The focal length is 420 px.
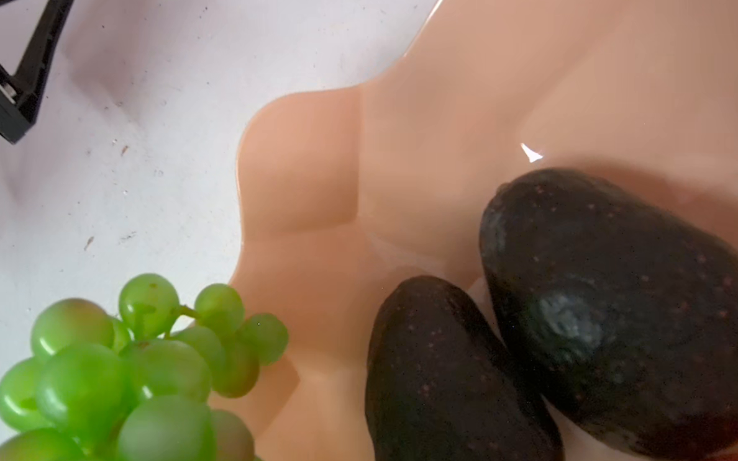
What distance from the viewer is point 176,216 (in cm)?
24.1

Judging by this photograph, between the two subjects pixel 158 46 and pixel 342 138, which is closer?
pixel 342 138

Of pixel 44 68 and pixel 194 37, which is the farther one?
pixel 194 37

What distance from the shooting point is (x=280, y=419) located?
16.0cm

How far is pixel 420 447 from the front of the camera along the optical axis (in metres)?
0.124

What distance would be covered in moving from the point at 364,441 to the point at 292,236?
0.280 feet

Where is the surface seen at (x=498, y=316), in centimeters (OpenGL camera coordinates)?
(4.2, -2.8, -14.6)

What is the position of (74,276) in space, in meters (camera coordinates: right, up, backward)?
(-0.200, -0.028, -0.254)

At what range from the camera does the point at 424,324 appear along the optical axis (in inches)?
5.49

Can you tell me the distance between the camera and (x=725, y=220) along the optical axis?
152 millimetres

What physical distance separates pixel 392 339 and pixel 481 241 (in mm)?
45

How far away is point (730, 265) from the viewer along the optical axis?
120 millimetres

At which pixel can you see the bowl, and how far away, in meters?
(430, 107), 0.167 meters

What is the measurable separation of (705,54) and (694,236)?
5.3 cm

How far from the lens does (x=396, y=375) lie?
0.135 meters

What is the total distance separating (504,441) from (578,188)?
7.4cm

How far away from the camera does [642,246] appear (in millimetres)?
123

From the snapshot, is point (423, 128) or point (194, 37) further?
point (194, 37)
